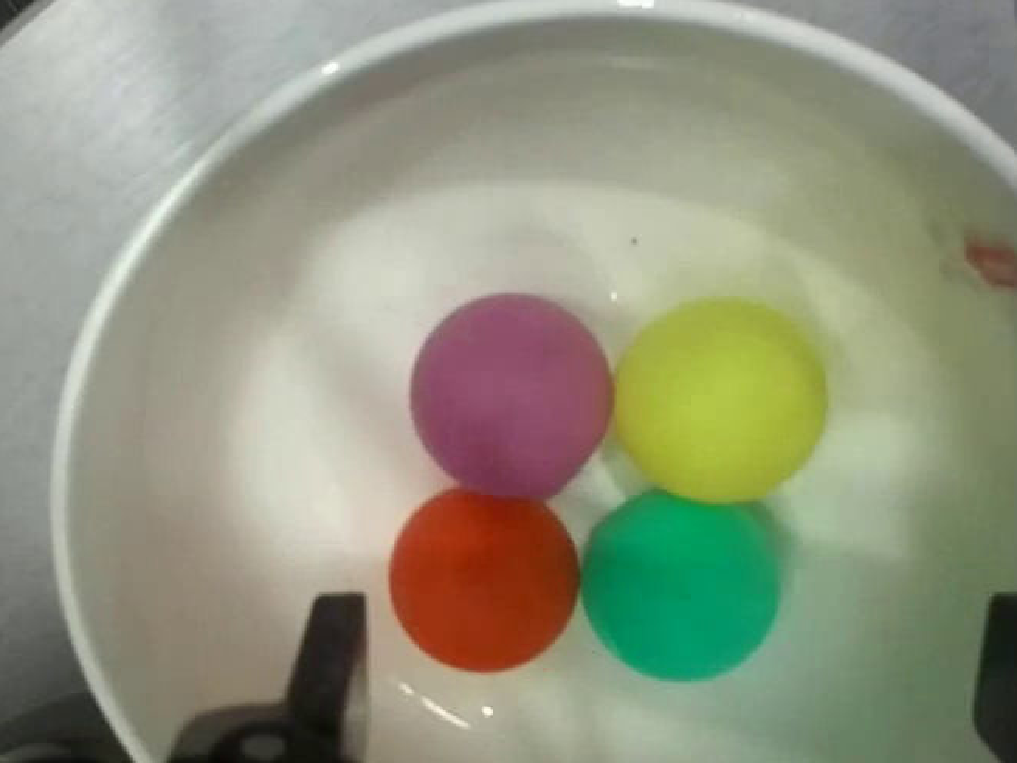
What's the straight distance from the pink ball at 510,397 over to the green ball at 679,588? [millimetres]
51

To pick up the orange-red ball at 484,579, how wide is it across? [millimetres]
40

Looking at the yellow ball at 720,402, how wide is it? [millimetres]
40

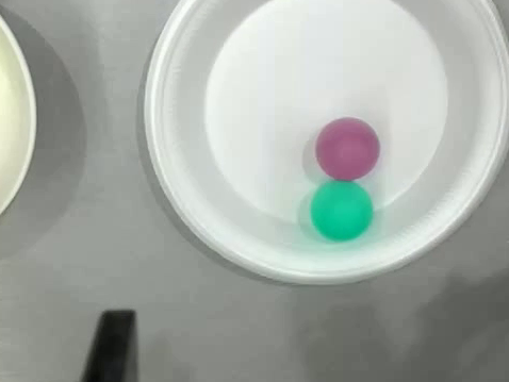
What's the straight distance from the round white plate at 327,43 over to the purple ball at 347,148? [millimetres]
71

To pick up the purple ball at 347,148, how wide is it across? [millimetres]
39

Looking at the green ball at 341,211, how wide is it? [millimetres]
41

